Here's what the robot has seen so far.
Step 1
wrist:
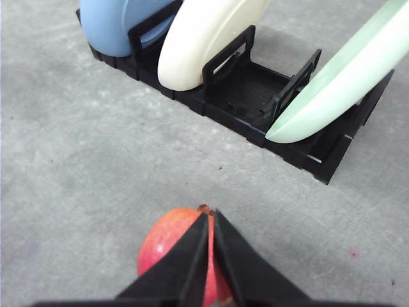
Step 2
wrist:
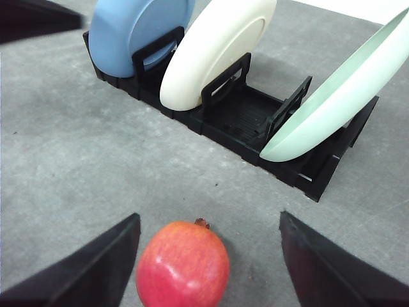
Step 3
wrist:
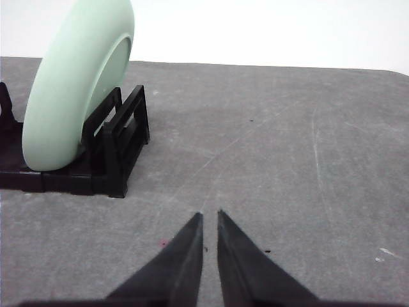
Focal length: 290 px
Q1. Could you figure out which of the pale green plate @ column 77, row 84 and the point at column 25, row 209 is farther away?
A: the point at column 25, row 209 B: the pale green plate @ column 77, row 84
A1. A

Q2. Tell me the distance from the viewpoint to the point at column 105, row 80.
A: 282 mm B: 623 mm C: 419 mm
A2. A

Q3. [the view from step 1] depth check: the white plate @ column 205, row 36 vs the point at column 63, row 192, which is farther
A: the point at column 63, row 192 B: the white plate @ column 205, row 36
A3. A

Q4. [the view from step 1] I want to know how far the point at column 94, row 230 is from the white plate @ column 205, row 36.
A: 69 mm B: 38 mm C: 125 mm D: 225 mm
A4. D

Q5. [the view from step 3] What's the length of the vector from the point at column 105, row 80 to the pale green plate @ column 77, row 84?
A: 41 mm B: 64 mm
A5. B

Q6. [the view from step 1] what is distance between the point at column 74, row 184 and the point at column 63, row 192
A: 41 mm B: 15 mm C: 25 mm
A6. B

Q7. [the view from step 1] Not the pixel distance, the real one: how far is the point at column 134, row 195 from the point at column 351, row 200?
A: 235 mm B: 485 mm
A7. A

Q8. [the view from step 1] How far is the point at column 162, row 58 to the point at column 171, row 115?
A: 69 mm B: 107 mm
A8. B

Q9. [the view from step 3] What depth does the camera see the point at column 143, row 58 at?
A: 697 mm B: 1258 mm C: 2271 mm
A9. A

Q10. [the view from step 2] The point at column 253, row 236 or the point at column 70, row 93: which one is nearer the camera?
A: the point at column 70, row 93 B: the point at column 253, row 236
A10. B

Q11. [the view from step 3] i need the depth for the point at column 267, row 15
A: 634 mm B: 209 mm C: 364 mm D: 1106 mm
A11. A

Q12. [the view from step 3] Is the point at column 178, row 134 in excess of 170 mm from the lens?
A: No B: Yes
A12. B

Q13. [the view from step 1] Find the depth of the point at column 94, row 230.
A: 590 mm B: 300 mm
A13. B

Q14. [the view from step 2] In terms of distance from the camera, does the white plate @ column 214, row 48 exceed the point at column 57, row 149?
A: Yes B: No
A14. B

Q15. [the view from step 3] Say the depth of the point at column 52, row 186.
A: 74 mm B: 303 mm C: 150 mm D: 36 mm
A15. B

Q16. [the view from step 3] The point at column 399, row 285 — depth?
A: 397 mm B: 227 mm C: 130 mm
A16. B

